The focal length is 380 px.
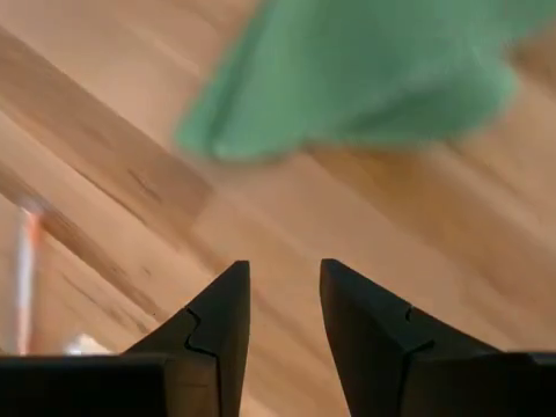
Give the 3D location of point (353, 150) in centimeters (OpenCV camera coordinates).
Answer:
(3.9, -3.1, 19.9)

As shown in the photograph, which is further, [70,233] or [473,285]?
[70,233]

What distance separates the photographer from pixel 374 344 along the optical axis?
7.0 cm

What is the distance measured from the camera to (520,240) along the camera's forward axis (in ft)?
0.63

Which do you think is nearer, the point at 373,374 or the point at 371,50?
the point at 373,374

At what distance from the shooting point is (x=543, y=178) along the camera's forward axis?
0.621 ft

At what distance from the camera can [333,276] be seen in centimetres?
9.2

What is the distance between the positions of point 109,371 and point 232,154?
0.532ft

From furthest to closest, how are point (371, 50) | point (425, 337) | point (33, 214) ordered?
point (33, 214) > point (371, 50) > point (425, 337)

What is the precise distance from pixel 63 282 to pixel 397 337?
0.23 metres

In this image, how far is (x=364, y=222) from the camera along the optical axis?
0.661ft

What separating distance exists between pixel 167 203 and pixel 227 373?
0.16 meters

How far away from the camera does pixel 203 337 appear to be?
6.1cm

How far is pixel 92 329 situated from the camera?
22.6cm

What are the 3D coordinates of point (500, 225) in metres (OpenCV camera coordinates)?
(0.111, 0.008, 0.194)

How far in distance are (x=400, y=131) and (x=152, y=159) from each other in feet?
0.44

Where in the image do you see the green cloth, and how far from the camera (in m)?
(364, 70), 0.179 m

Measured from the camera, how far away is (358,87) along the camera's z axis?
182mm
